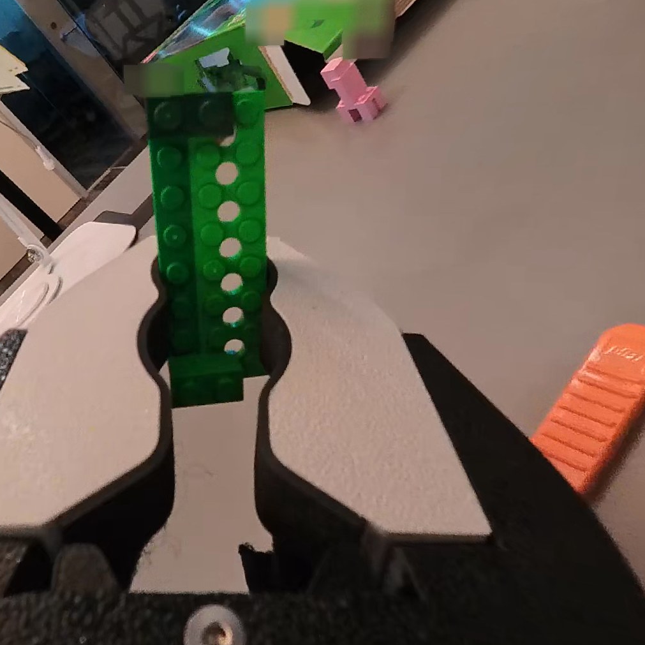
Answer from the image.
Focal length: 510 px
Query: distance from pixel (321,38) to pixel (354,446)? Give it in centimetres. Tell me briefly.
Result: About 34 cm.
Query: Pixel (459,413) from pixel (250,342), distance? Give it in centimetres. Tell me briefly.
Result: About 5 cm.
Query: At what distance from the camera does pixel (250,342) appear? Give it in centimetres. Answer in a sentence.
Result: I'd estimate 12 cm.
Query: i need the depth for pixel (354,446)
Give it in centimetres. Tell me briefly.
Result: 8 cm, roughly.
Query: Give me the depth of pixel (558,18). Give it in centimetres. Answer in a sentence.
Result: I'd estimate 29 cm.
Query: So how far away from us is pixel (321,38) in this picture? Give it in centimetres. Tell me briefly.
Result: 34 cm from the camera.
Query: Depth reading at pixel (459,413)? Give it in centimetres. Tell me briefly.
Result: 9 cm from the camera.
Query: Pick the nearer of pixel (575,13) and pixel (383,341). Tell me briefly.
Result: Pixel (383,341), I think.
